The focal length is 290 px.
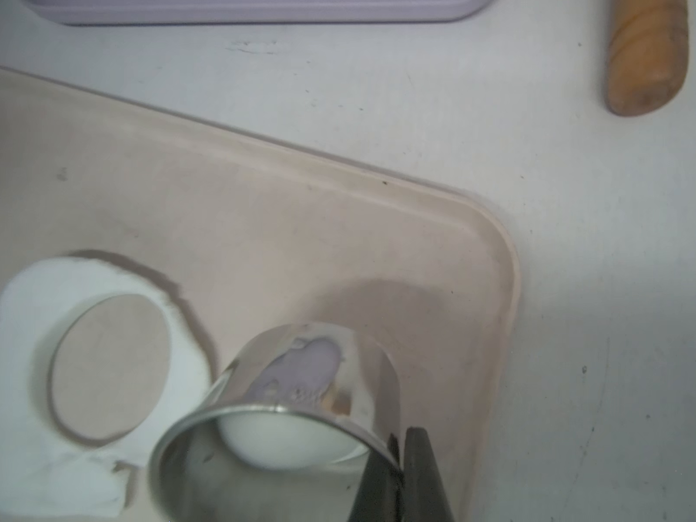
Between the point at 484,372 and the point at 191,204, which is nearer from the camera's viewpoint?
the point at 484,372

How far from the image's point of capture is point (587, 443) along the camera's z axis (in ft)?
0.356

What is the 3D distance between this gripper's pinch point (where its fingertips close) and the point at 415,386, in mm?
36

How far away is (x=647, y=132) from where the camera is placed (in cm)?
13.3

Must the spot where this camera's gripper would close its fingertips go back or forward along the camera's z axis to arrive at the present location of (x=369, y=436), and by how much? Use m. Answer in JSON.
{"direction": "back", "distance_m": 0.018}

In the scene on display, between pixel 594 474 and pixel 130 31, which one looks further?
pixel 130 31

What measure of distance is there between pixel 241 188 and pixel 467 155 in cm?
11.8

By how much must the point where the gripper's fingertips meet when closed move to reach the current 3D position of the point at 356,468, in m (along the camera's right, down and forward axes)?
(-0.010, 0.018, 0.014)

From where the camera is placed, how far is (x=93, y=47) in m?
0.197

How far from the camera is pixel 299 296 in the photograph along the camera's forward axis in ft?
0.465

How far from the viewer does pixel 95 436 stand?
14.0 cm

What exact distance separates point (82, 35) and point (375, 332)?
0.813 ft

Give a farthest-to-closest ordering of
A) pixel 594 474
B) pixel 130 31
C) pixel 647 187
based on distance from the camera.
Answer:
1. pixel 130 31
2. pixel 647 187
3. pixel 594 474

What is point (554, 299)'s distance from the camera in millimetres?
123

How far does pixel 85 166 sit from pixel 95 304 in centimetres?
7.5

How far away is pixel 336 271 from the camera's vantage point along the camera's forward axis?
5.57 inches

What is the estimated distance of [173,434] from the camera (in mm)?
86

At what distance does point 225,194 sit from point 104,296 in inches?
2.97

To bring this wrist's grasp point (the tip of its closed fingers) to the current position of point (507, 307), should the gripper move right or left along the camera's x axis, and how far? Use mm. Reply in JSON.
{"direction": "right", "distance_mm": 57}

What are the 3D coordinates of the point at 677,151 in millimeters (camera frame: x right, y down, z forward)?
(159, -50, 129)

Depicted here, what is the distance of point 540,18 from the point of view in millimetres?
157

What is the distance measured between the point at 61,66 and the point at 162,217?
0.399 feet

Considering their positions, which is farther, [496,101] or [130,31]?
[130,31]

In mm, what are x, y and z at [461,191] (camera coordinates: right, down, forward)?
(57, -32, 141)

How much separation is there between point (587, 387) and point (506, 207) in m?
0.080

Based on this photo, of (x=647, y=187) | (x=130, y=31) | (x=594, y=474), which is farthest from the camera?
(x=130, y=31)

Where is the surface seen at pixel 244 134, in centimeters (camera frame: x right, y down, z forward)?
(-5.6, -6.4, 16.7)
